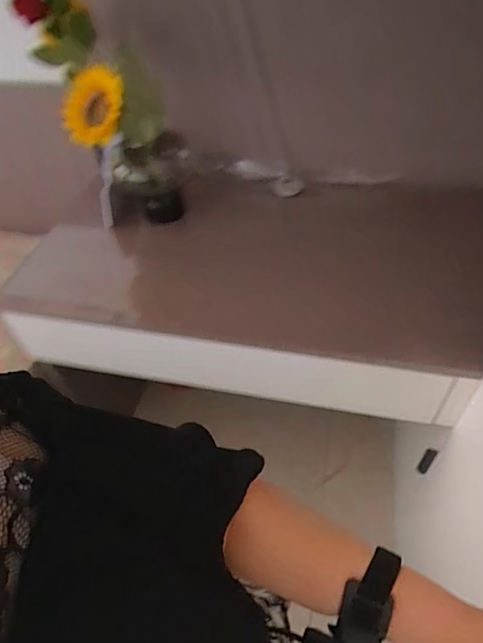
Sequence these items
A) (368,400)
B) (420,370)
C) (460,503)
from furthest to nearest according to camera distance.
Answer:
(460,503) > (368,400) > (420,370)

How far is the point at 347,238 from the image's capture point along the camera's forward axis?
3.881 ft

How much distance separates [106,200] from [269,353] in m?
0.595

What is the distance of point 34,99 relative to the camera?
1.287 m

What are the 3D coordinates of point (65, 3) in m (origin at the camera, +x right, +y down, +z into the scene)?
(-0.331, -0.598, 0.813)

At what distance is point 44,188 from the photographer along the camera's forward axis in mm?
1562

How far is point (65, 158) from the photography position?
1.437m

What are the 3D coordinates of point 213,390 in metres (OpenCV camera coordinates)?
(-0.061, 0.151, 0.949)

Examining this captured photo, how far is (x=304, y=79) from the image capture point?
3.342 ft

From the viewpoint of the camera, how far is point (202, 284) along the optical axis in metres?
1.343

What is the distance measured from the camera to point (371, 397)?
0.834 metres

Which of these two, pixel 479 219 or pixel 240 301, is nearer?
pixel 479 219

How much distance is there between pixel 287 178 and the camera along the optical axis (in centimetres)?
116.1

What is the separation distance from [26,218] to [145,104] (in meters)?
0.904

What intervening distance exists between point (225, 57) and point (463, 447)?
1.005m

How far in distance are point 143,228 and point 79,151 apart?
402 millimetres

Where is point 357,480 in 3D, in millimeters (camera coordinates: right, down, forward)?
(383, 525, 1426)

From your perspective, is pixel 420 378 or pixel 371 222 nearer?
pixel 420 378

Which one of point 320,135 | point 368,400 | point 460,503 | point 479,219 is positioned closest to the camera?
point 368,400

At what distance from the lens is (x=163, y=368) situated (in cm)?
90.5

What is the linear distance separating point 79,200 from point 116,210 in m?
0.562

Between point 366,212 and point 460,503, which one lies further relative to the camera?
point 366,212

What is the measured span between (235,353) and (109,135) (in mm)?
481
